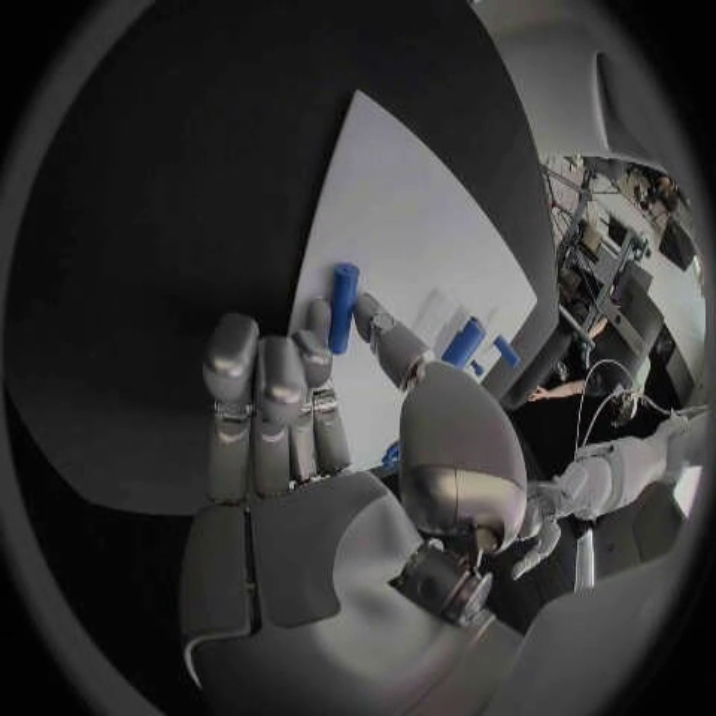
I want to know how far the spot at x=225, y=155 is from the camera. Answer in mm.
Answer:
62 mm.
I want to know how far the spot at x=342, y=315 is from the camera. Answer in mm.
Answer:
123 mm.
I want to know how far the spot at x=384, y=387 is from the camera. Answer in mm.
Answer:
210 mm.
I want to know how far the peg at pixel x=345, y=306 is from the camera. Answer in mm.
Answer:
119 mm.
